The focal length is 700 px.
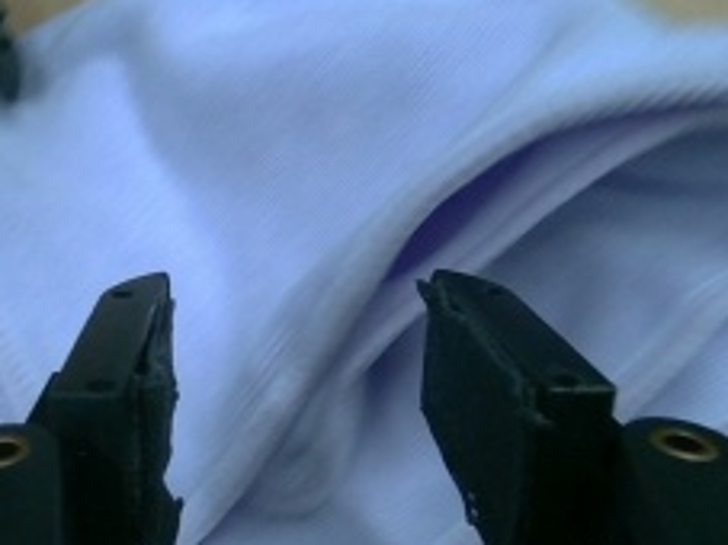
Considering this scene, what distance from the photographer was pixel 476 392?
0.09 m

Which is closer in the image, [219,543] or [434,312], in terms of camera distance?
[434,312]

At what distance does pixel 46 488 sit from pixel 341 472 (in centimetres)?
10.3

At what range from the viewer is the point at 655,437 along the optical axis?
0.239 ft

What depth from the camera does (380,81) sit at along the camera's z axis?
156 millimetres

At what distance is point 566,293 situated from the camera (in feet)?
0.54

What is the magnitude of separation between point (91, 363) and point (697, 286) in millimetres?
122

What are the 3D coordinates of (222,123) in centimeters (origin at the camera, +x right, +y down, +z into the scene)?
(-3.5, -3.6, 16.7)

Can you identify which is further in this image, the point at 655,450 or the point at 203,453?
the point at 203,453

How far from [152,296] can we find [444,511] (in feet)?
0.29

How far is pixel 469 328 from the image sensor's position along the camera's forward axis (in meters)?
0.09

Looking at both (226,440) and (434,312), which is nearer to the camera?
(434,312)

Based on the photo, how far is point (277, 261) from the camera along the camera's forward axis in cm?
16.0

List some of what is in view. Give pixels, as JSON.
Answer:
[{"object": "towel", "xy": [460, 149]}]

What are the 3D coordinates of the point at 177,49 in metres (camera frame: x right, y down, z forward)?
(-0.047, -0.057, 0.171)

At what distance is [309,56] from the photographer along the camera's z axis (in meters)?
0.16

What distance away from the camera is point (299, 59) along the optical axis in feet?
0.52

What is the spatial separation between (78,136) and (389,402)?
0.361 feet
